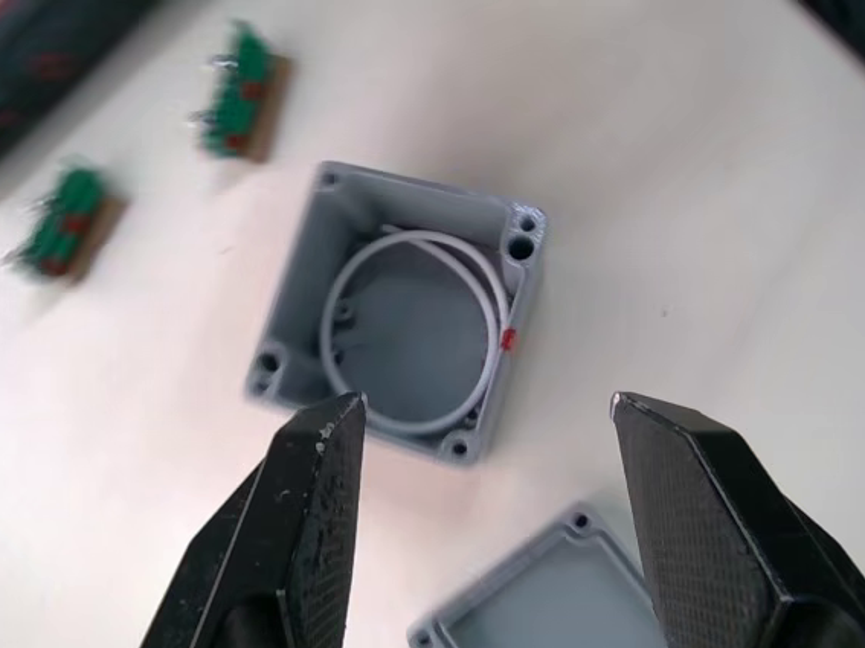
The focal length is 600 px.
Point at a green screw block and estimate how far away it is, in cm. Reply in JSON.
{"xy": [243, 83], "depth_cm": 24.3}
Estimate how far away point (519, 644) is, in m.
0.185
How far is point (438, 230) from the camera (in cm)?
19.7
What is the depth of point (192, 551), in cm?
6.3
